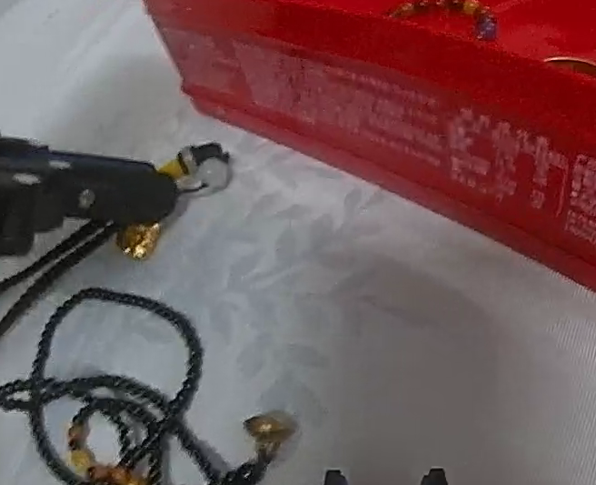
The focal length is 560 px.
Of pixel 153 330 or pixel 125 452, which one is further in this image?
pixel 153 330

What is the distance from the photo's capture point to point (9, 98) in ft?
1.098

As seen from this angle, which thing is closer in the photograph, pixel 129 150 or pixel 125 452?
pixel 125 452

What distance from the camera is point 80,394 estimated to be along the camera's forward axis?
0.169 m

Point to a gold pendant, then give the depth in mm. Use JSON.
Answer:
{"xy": [134, 242], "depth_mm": 194}

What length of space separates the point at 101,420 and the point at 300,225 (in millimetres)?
89

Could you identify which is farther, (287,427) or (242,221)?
(242,221)

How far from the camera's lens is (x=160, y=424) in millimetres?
151

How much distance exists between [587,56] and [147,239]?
18.8cm

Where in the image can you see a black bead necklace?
[127,397]

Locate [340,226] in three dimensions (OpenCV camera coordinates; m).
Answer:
(0.013, -0.005, 0.179)

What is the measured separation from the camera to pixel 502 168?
0.439 ft

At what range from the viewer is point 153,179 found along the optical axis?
185mm

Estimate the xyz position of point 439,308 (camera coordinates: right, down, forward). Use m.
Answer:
(0.039, 0.018, 0.151)

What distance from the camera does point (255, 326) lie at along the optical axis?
0.541 feet

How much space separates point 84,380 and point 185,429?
0.144 feet

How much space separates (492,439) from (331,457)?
41mm

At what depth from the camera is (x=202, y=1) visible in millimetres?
171

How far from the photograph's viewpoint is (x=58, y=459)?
157 mm
